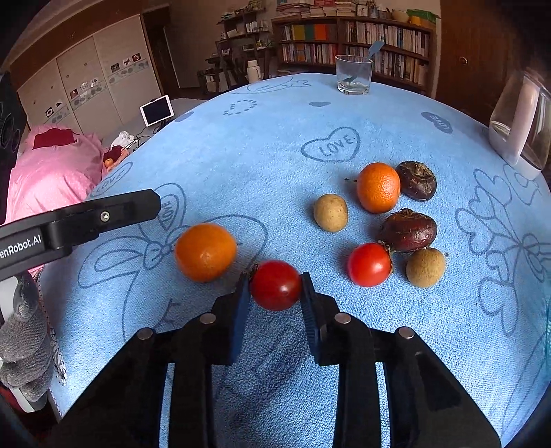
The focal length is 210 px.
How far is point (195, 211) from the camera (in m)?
0.181
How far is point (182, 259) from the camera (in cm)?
11.7
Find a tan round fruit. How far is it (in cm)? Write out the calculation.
Pixel: (330, 207)
Endpoints: (330, 193), (330, 232)
Size in pixels = 232 - 193 = 39 px
Actual size ≈ 2.6 cm
Depth = focal length · actual size / size in pixels = 210 · 2.6 / 39 = 14.0 cm
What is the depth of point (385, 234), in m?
0.125
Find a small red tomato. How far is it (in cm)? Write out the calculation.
Pixel: (276, 283)
Endpoints: (266, 309), (286, 262)
Size in pixels = √((286 - 266)² + (309 - 262)²) = 51 px
Actual size ≈ 2.8 cm
Depth = focal length · actual size / size in pixels = 210 · 2.8 / 51 = 11.5 cm
